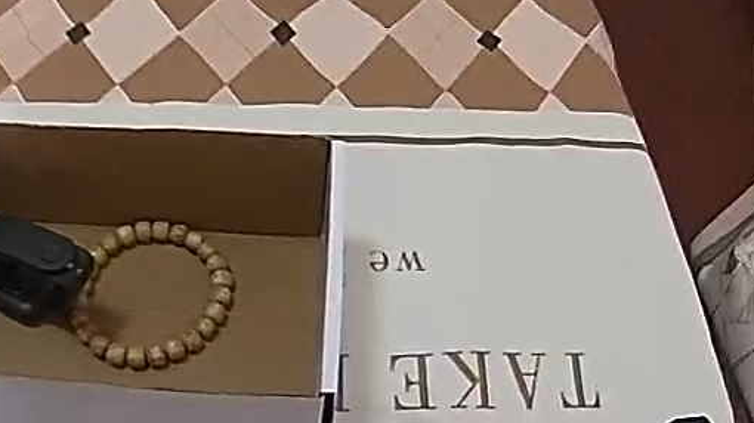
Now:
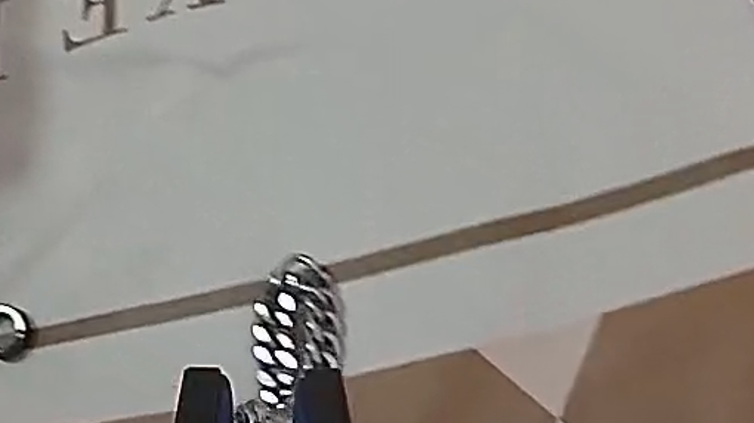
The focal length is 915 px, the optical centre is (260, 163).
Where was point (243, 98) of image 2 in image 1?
out of view
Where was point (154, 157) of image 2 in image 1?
out of view
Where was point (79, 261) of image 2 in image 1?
out of view
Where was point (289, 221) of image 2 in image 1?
out of view
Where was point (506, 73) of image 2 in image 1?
out of view
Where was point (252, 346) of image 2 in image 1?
out of view
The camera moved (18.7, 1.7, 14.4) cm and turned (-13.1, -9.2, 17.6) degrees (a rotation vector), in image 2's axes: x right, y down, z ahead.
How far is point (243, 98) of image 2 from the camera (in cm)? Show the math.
Match in image 1: out of view, so can't triangulate
Depth by eye ≈ 21.7 cm
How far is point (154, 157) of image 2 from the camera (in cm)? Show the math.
Match in image 1: out of view, so can't triangulate
Depth by eye ≈ 21.8 cm
